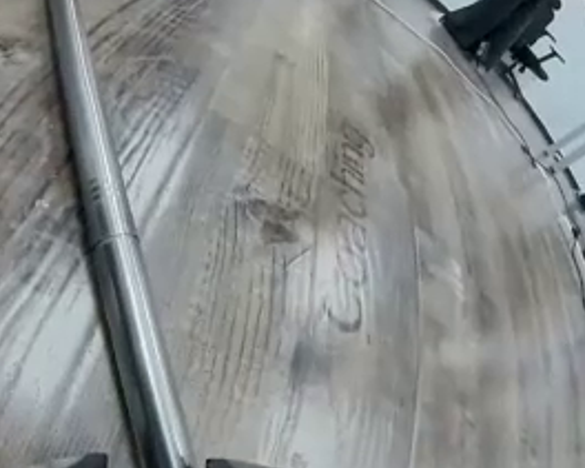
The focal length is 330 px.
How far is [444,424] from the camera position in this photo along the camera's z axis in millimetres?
218

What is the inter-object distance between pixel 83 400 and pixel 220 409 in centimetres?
5.8

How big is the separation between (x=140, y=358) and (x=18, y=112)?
0.453ft

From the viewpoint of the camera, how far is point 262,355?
0.151 metres

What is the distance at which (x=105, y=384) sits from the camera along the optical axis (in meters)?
0.100

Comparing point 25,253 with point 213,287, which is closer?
point 25,253

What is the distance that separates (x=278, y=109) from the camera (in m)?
0.263

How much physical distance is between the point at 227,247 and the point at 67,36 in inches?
6.22

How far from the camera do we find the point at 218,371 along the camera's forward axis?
0.438 ft

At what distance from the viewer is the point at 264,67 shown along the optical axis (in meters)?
0.288

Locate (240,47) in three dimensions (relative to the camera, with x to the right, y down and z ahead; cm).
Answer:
(-3.6, -16.2, 28.5)

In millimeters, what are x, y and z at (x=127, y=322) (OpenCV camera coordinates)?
(-60, 32, 111)

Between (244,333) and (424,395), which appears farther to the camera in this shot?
(424,395)

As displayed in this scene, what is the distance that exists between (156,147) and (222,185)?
0.138ft

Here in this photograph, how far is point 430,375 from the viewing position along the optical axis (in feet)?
0.751

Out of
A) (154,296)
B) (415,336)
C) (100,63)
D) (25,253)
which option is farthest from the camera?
(415,336)

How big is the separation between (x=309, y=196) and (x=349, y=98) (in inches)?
6.98

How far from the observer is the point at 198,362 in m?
0.129

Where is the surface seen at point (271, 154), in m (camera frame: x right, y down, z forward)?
(-0.012, -0.053, 0.228)

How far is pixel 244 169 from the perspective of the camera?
0.672 feet

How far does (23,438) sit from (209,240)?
0.121 m

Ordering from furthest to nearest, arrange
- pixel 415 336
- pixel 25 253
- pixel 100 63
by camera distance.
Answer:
pixel 415 336, pixel 100 63, pixel 25 253

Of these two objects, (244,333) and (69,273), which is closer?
(69,273)
